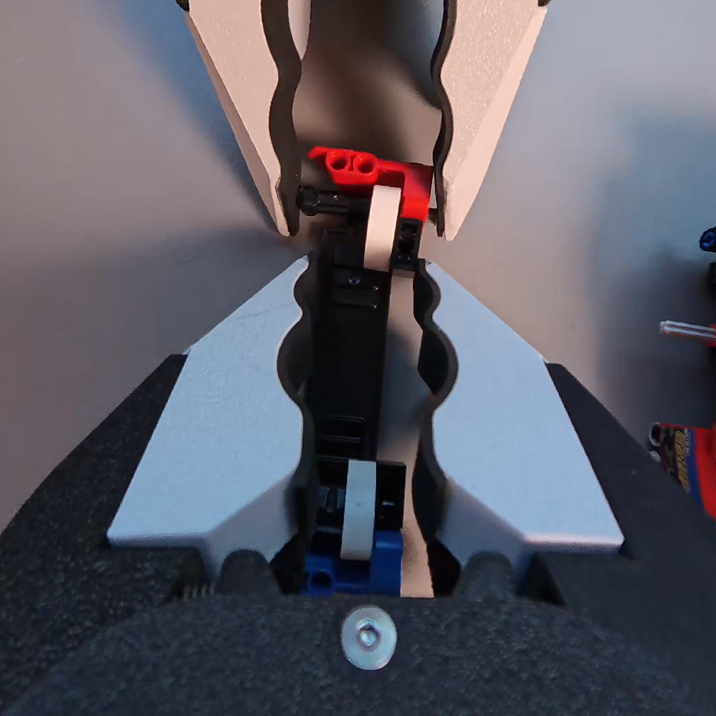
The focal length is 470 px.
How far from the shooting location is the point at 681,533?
0.214 ft

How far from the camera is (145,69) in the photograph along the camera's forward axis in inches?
6.05

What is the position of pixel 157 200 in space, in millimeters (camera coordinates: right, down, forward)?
(-66, -53, 153)

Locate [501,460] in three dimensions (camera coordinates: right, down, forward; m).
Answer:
(0.023, 0.015, 0.075)

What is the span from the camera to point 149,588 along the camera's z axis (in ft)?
0.202

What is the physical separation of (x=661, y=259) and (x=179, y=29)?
187mm

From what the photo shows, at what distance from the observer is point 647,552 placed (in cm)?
6.4

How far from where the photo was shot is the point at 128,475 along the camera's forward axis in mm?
74

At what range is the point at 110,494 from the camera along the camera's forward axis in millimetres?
72

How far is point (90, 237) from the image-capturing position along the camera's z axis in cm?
15.1

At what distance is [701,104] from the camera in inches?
6.30

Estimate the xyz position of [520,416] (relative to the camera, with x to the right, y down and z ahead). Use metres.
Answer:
(0.028, 0.009, 0.082)

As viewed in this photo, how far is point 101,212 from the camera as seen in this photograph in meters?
0.152

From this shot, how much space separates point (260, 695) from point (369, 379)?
0.102 metres
